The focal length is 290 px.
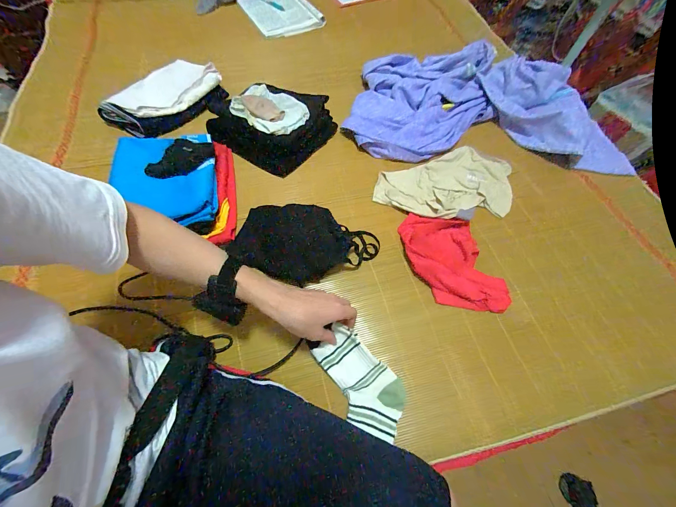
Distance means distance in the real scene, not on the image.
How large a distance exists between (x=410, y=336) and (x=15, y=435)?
46.0 centimetres

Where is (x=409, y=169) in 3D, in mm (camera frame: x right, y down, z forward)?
(168, -199, 678)

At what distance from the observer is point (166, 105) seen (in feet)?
2.318

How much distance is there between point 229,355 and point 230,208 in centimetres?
28.8

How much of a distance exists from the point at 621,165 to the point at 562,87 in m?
0.251

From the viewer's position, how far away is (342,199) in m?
0.633

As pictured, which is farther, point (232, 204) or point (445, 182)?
point (445, 182)

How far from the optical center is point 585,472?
0.414 m

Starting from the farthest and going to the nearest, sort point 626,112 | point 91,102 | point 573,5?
point 573,5 > point 626,112 > point 91,102

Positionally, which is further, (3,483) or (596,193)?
(596,193)

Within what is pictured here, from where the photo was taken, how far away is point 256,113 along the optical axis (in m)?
0.652

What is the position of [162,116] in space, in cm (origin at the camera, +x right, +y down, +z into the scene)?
(-42.8, -33.4, 70.1)

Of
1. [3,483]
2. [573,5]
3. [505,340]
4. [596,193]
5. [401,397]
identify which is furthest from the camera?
[573,5]

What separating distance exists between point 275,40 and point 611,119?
1.339 meters

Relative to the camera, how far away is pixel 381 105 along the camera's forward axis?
0.751m

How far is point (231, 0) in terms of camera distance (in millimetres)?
1036

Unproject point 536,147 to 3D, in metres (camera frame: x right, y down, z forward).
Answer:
(0.504, -0.270, 0.732)

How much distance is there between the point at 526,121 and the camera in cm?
71.9

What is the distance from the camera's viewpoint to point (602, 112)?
1.169 meters

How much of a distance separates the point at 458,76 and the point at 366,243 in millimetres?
597

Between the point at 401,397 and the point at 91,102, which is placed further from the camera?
the point at 91,102

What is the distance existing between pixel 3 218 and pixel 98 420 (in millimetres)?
201

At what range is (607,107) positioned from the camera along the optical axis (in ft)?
3.791
